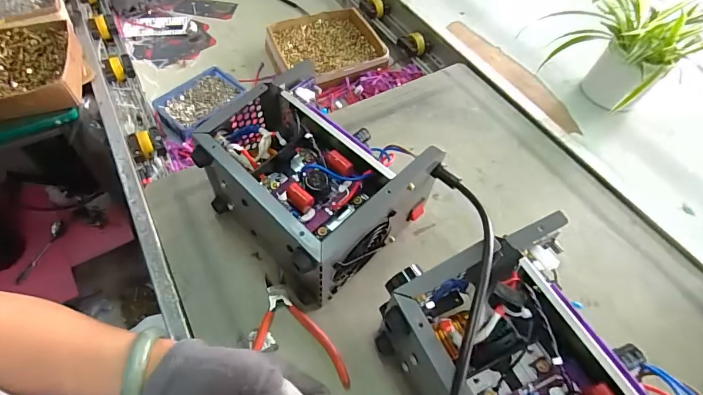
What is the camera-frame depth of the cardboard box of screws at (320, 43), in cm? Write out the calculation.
Edges: (273, 69), (384, 43)
True size parallel to the image plane ≈ 23.6 cm
Size in pixels = √((384 − 273)² + (69 − 43)²) = 114 px
Focal length ≈ 400 px
Depth = focal length × true size / size in pixels = 400 × 23.6 / 114 = 82.8 cm
